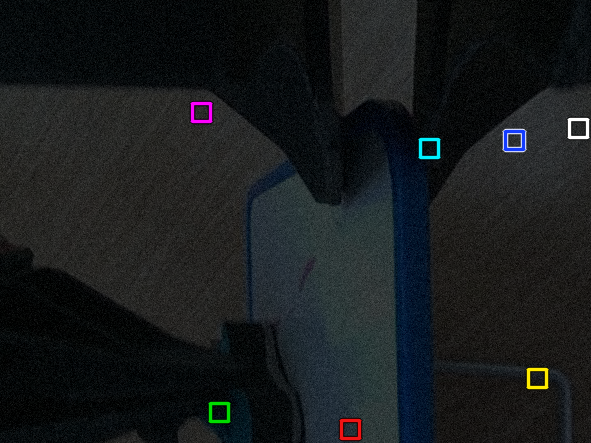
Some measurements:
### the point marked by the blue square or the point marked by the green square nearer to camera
The point marked by the green square.

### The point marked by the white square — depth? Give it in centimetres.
25 cm.

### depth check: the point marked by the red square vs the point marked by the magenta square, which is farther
The point marked by the magenta square.

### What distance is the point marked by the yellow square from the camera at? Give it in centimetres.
25 cm.

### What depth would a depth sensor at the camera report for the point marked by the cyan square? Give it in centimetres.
11 cm.

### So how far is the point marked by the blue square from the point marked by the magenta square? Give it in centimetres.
17 cm.

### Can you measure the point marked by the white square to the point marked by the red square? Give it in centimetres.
16 cm.

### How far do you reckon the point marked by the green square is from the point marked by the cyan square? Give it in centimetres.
14 cm.

